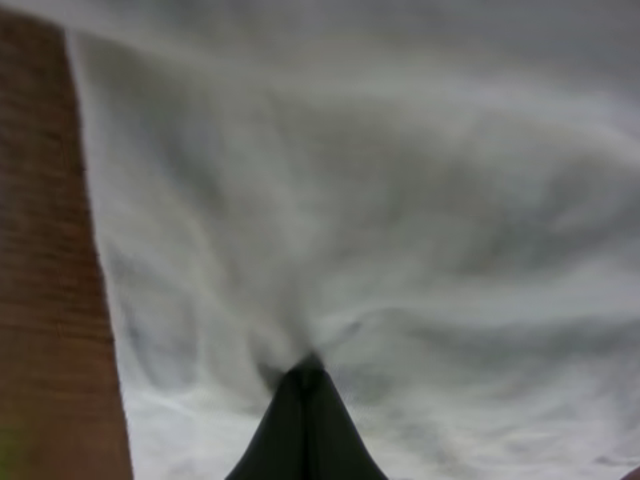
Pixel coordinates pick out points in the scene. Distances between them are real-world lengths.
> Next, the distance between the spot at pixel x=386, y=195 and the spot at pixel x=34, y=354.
approx. 69 mm
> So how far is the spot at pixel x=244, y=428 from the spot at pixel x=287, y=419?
approx. 33 mm
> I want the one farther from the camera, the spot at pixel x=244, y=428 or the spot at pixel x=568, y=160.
the spot at pixel x=244, y=428
